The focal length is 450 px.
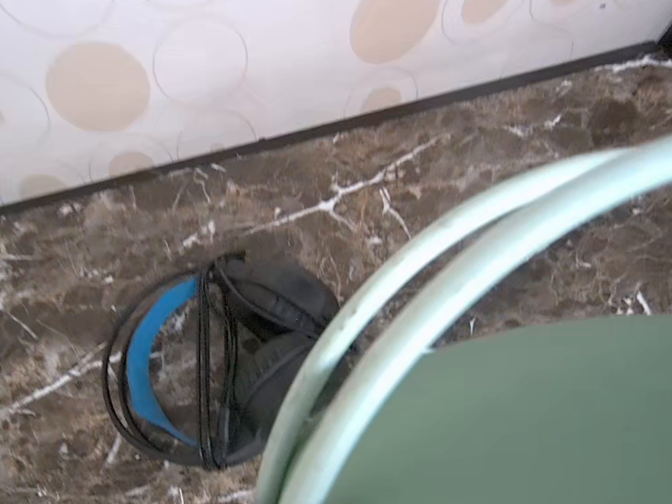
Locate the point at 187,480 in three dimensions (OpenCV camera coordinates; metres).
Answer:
(-0.133, 0.190, 0.376)

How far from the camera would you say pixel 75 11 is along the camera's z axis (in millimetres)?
389

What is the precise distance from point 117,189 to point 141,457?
29.2 cm

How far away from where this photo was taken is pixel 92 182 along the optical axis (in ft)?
1.76

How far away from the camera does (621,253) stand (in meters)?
0.53

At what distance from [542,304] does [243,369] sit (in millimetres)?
316

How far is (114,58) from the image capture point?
0.44 metres

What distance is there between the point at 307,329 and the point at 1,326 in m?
0.33

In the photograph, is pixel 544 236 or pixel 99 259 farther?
pixel 99 259

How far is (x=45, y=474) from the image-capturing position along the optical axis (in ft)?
1.19

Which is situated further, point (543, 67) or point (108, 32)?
point (543, 67)

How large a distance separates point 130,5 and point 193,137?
6.59 inches

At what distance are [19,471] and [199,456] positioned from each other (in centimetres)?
17.8

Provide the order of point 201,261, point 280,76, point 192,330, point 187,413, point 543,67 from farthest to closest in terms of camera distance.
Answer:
point 543,67 > point 280,76 > point 201,261 > point 192,330 > point 187,413

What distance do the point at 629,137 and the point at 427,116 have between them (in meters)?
0.23

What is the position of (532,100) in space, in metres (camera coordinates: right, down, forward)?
(0.239, -0.176, 0.629)

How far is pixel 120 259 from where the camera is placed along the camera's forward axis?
1.541 feet

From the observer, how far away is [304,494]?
0.07m

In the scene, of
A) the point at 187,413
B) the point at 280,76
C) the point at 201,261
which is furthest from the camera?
the point at 280,76

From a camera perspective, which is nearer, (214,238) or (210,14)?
(210,14)

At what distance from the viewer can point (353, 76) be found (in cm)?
57.8

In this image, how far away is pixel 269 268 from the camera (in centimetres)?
38.0

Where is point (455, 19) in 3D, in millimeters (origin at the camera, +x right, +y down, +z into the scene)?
(132, -252, 570)
